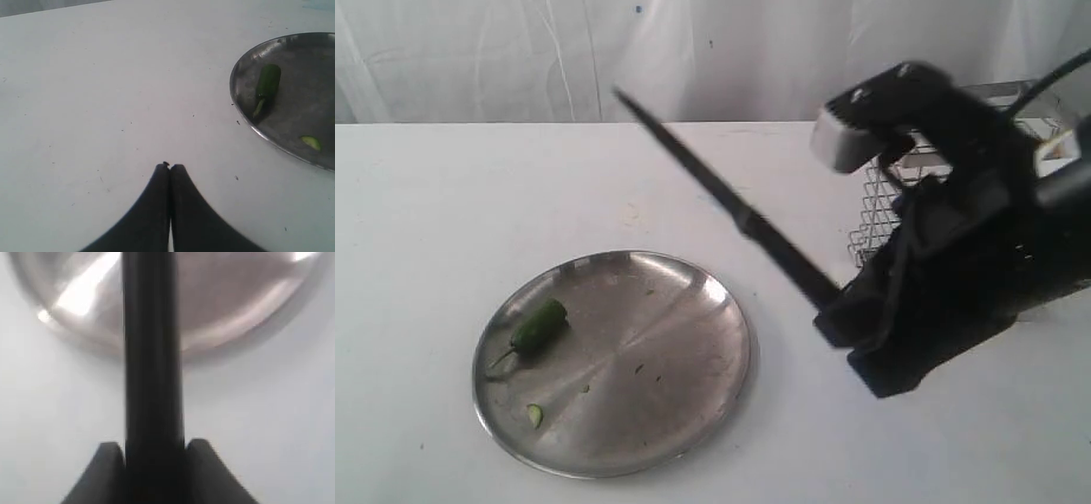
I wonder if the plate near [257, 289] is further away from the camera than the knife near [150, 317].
Yes
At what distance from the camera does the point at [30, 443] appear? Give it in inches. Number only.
13.4
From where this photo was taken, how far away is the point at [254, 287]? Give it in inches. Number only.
14.0
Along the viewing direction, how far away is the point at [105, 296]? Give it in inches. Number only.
14.1
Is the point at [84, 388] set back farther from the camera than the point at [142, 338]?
Yes
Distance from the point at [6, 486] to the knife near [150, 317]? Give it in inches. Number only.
10.5
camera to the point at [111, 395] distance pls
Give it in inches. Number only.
13.6
